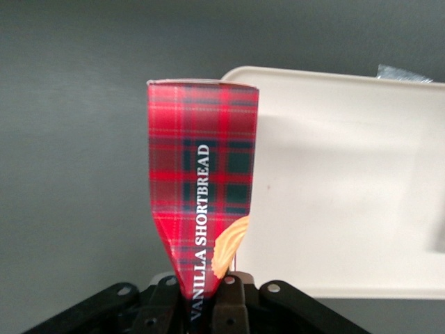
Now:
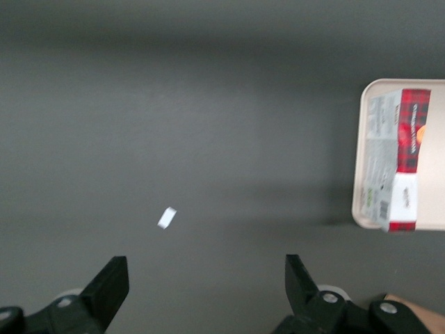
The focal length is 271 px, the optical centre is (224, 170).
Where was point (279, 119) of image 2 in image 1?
[88, 122]
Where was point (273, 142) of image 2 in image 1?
[82, 159]
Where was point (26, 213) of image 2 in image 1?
out of view
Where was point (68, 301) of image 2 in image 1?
on the gripper
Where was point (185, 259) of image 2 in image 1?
out of view
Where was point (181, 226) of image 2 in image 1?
out of view
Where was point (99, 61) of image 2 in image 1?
out of view
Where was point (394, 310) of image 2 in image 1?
on the gripper
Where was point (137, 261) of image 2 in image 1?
out of view
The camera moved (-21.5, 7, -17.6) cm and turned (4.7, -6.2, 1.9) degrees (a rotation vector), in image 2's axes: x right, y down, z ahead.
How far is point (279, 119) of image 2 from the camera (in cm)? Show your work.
Same point in image 1: (88, 122)
Lens distortion: small
Without the rotation = (88, 122) rotated by (-4.7, 6.2, -1.9) degrees = (123, 150)
Parallax in x = 123 - 279 = -156 px
Pixels from centre = 123 - 224 = -101 px
Depth = (focal length * move right - pixels from centre * move ahead) / parallax = (271 * (-21.5) - (-101) * (-17.6)) / (-156) = (-5826.5 - 1777.6) / (-156) = -7604.1 / (-156) = 48.7 cm
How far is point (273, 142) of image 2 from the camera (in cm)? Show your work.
Same point in image 1: (82, 159)
Lens distortion: small
Without the rotation = (82, 159) rotated by (-4.7, 6.2, -1.9) degrees = (118, 185)
Parallax in x = 118 - 273 = -155 px
Pixels from centre = 118 - 224 = -106 px
Depth = (focal length * move right - pixels from centre * move ahead) / parallax = (271 * (-21.5) - (-106) * (-17.6)) / (-155) = (-5826.5 - 1865.6) / (-155) = -7692.1 / (-155) = 49.6 cm
